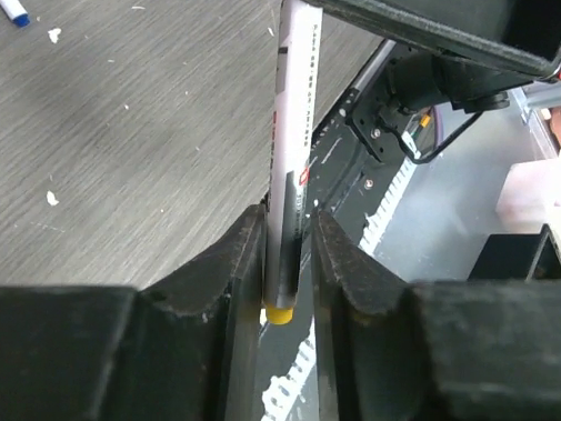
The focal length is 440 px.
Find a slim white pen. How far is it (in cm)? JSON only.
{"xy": [298, 86], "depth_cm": 10.8}
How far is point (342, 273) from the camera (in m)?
0.088
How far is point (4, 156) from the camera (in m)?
0.256
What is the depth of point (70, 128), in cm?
28.1
